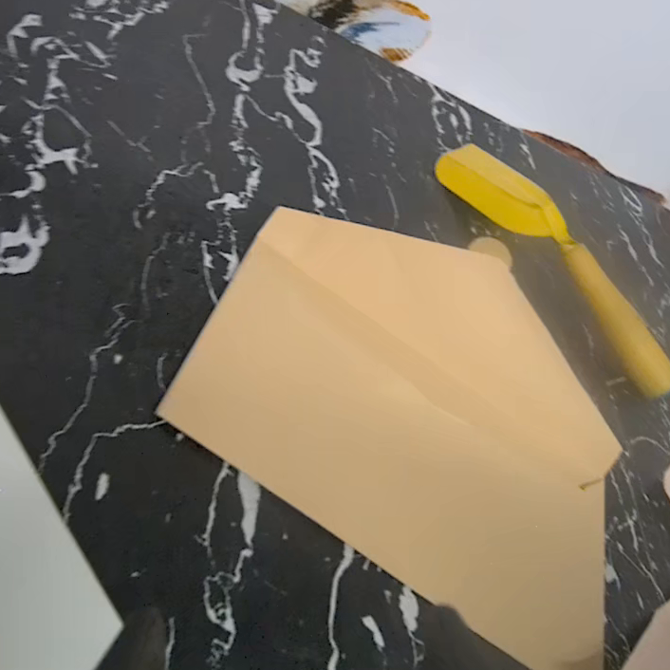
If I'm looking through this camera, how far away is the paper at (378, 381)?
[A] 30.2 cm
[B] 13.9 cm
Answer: [A]
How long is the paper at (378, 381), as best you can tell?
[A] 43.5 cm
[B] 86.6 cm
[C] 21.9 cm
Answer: [C]
